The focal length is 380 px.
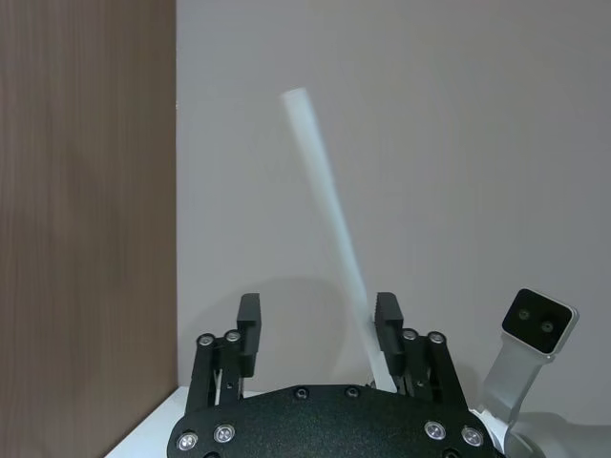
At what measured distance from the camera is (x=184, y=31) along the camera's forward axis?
698 mm

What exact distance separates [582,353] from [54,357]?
0.842 metres

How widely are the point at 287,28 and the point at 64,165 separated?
44.6 centimetres

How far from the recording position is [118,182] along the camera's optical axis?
1.843 feet

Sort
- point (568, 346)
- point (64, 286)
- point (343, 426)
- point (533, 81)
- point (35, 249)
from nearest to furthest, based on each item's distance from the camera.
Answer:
point (343, 426) < point (35, 249) < point (64, 286) < point (533, 81) < point (568, 346)

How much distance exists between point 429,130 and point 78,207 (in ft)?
1.845

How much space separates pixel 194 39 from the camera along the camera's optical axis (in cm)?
69.7

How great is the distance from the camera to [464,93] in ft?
2.127

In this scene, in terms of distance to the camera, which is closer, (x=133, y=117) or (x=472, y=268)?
(x=133, y=117)

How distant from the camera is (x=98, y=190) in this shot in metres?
0.520

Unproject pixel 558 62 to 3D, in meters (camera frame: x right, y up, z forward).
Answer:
(0.427, 0.284, 0.626)

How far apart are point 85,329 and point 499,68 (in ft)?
2.511

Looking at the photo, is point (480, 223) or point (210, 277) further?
point (210, 277)

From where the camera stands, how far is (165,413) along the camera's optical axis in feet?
2.200

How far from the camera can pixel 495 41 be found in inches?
24.97

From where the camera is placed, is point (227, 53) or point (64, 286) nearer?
point (64, 286)

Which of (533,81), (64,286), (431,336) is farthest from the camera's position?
(533,81)

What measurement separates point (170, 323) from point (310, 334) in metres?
0.277

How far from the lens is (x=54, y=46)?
1.424ft

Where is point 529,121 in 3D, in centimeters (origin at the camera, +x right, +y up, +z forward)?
(38.7, 18.8, 64.1)

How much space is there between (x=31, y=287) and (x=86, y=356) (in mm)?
141

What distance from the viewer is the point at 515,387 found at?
32.4cm

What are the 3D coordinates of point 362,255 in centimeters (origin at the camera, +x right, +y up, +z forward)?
(10.7, -4.5, 70.0)
